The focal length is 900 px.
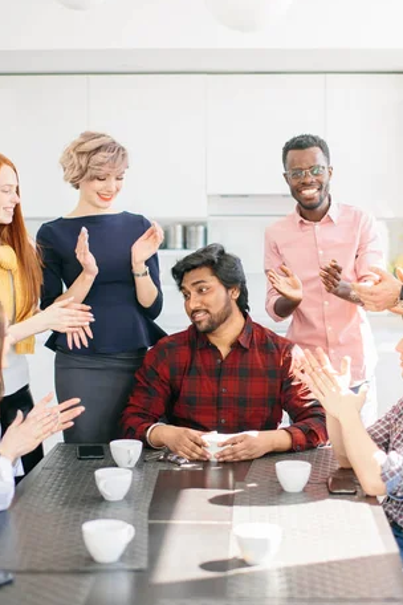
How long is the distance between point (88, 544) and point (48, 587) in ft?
0.37

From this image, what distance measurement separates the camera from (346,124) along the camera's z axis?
5.11 metres

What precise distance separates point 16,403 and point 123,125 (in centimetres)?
273

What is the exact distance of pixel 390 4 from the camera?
4464 millimetres

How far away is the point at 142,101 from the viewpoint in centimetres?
516

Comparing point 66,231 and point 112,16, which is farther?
point 112,16

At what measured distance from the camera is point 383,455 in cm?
196

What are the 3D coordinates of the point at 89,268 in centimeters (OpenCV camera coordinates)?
(-35, -11, 282)

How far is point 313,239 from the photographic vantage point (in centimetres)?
319

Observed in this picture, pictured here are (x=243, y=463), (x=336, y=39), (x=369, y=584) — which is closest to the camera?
(x=369, y=584)

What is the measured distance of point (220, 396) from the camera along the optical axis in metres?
2.59

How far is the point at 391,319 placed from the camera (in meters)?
5.35

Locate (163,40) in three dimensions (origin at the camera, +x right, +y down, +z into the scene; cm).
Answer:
(-19, -132, 450)

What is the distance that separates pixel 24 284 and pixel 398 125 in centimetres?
302

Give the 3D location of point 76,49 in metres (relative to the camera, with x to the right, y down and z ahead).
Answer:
(-0.64, -1.28, 4.56)

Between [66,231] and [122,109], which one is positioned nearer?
[66,231]

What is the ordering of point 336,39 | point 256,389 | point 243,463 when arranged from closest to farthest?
point 243,463 → point 256,389 → point 336,39

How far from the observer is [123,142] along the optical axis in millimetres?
5177

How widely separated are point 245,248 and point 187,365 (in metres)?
3.21

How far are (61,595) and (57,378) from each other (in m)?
1.60

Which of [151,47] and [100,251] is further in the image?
[151,47]

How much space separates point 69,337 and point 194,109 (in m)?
2.79

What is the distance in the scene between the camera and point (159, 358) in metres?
2.63
